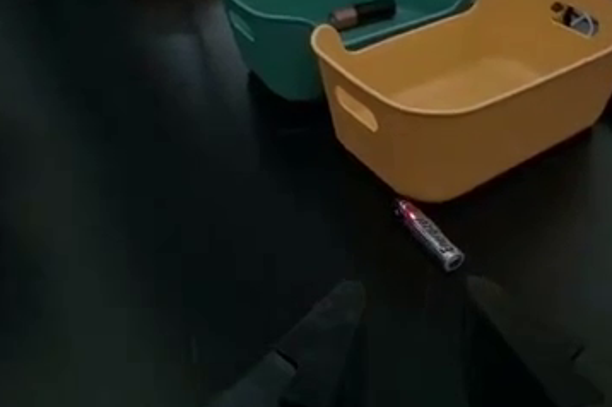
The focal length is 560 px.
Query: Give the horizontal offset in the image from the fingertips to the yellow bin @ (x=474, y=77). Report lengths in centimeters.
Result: 6.6 centimeters to the right
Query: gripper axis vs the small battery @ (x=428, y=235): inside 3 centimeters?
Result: No
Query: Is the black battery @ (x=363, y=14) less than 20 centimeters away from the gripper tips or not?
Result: No
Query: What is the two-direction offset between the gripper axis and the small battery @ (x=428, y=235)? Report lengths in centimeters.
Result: 2.3 centimeters to the right, then 4.1 centimeters down
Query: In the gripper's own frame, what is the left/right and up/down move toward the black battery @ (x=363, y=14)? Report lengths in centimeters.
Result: 0.1 centimeters to the left, then 4.5 centimeters up
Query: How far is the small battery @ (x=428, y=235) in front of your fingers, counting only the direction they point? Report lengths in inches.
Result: Roughly 5.0 inches
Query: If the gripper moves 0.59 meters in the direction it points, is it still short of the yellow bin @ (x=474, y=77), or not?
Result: No
